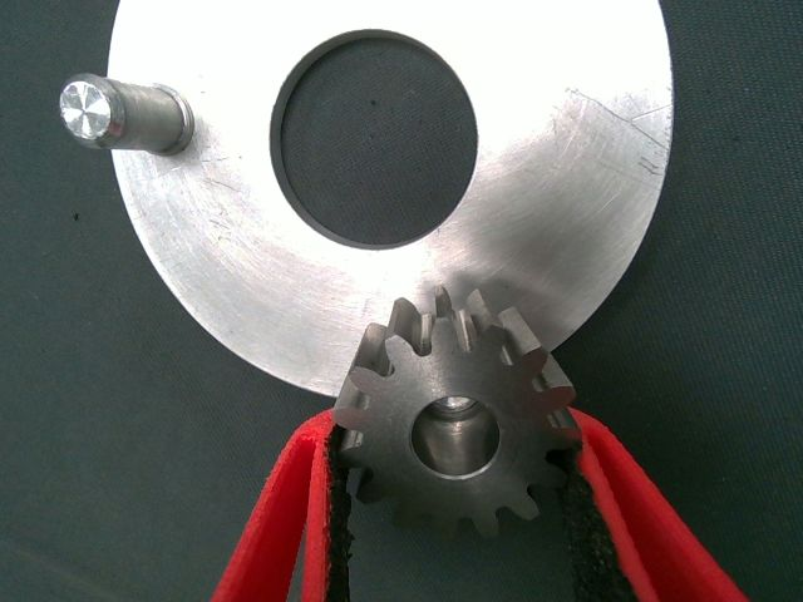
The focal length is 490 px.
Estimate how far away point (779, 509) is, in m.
0.137
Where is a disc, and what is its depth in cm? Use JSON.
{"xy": [567, 80], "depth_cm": 10.6}
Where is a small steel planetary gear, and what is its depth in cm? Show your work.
Position in the image: (492, 401)
Edge pixels: (351, 369), (549, 451)
Size in the image = √((549 − 351)² + (451 − 369)²) = 214 px
Real size ≈ 3.5 cm
Depth = focal length × real size ÷ size in the image = 490 × 3.5 ÷ 214 = 8.0 cm
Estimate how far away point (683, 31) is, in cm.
10.6
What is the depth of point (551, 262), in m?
0.118
